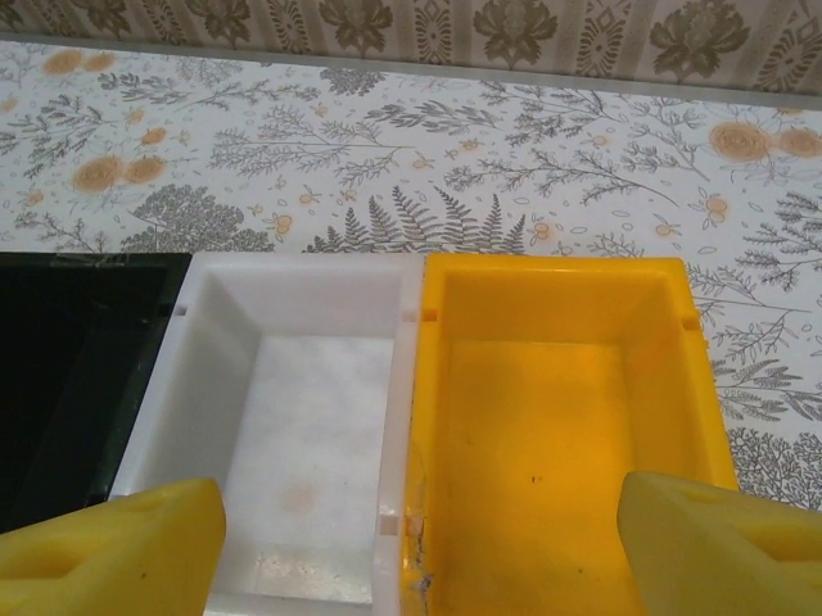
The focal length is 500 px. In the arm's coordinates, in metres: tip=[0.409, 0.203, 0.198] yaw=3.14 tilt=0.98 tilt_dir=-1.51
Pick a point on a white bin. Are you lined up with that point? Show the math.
White bin: pixel (301, 424)
Going straight down, the gripper lands at: (457, 565)
Error right in the image ≈ -0.084 m
Error up in the image ≈ 0.075 m
Image right, in the arm's axes = (cos(yaw), sin(yaw)) = (cos(3.14), sin(3.14)) = (-1.000, 0.002)
Image up, in the arm's axes = (-sin(yaw), cos(yaw)) = (-0.002, -1.000)
Move = error right · image right + error up · image up = -0.084 · (-1.000, 0.002) + 0.075 · (-0.002, -1.000) = (0.084, -0.075) m
Goal = tip + move = (0.409, 0.203) + (0.084, -0.075) = (0.493, 0.128) m
Distance to move = √(0.084² + (-0.075)²) = 0.113 m
Lined up (within 0.02 m)? 0.113 ≥ 0.02, so no
